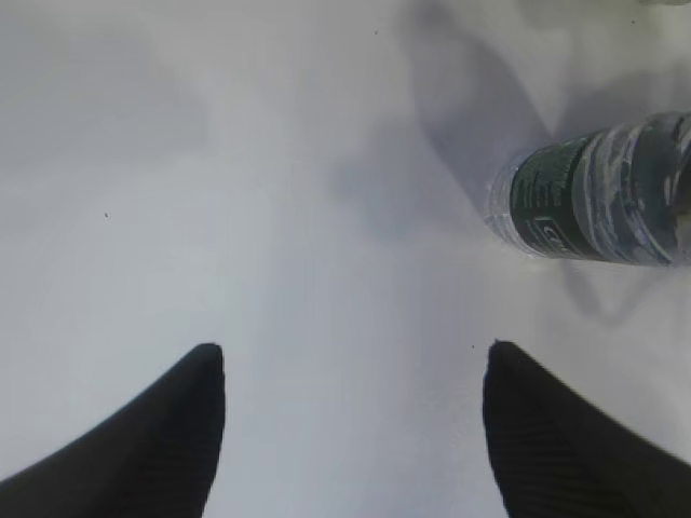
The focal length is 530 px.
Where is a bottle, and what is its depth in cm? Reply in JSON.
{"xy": [600, 194], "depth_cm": 19.4}
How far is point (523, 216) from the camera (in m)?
0.25
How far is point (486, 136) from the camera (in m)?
0.29
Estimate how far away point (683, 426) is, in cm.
30.9
